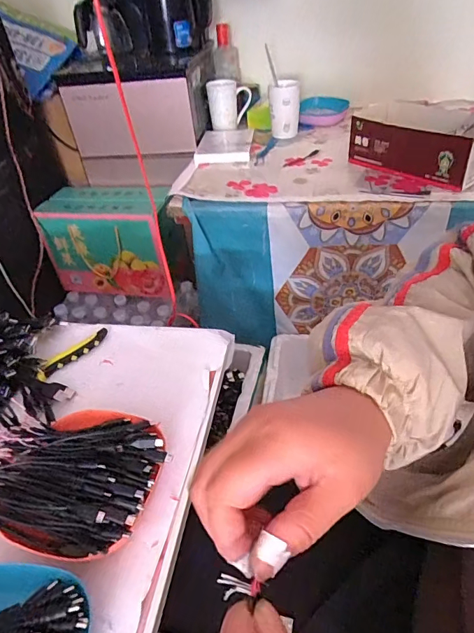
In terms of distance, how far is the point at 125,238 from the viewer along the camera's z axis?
1010 millimetres

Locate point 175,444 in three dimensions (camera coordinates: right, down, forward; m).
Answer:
(-0.064, 0.132, 0.440)

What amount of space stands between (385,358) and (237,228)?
2.012ft

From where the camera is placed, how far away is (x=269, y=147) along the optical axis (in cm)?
101.9

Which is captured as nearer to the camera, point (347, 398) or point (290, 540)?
point (290, 540)

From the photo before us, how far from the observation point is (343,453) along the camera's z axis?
21.5 cm

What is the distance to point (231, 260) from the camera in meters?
0.889

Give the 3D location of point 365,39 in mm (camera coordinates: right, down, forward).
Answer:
(357, -766, 1186)

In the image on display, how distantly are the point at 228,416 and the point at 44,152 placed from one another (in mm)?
766

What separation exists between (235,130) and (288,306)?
487 mm

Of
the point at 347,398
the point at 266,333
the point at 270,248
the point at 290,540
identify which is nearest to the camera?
the point at 290,540

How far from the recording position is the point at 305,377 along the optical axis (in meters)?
0.985

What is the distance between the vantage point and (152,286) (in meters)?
1.097

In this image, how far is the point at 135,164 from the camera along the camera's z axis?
1068mm

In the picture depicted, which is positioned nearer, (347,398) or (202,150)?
(347,398)

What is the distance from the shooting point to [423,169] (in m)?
0.786

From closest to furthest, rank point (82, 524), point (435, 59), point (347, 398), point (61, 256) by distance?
point (347, 398) → point (82, 524) → point (61, 256) → point (435, 59)

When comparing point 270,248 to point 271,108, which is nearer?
point 270,248

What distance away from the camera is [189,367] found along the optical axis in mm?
518

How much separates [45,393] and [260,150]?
2.456 feet

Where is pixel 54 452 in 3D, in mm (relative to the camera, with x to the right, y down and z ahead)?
(-169, 125, 395)

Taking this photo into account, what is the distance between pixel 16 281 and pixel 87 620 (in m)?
0.872

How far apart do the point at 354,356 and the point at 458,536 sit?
0.115 meters
